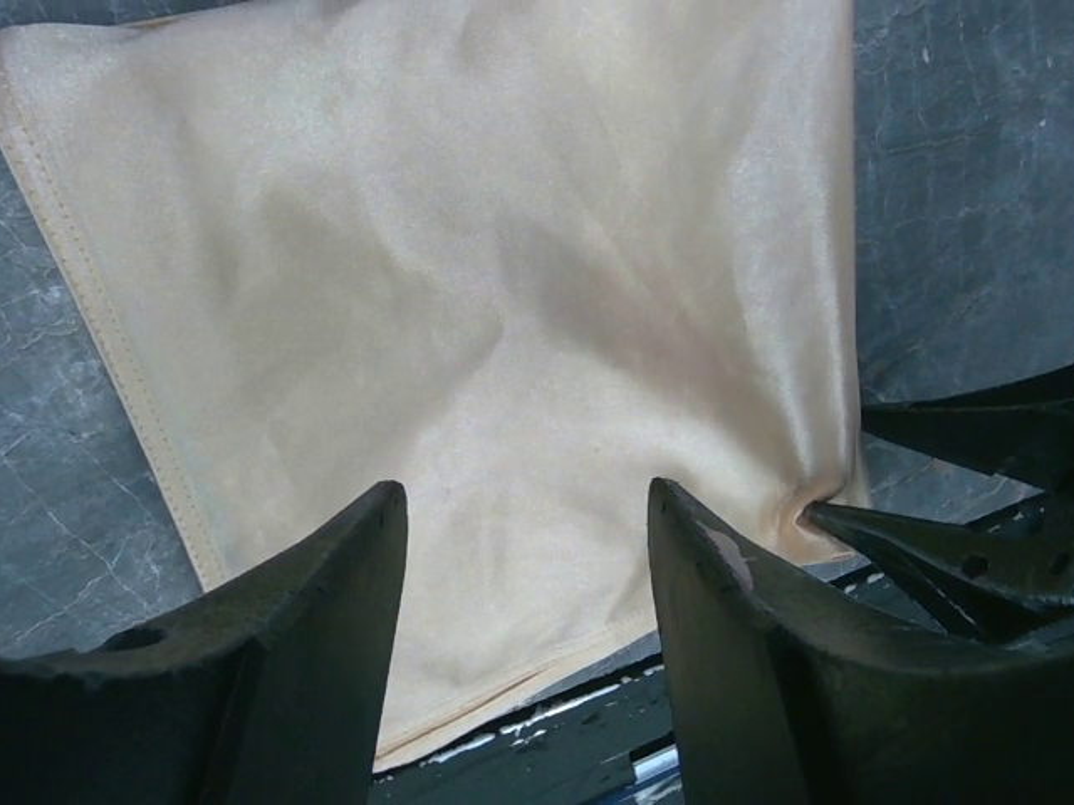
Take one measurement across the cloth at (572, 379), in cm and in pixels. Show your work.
Actual size ≈ 26.5 cm
Opposite edges: (119, 391), (854, 372)
Apparent size = √((854 - 119)² + (391 - 372)²) = 735 px
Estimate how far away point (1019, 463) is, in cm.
27.2
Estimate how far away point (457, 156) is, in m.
0.22
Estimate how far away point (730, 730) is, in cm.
8.8
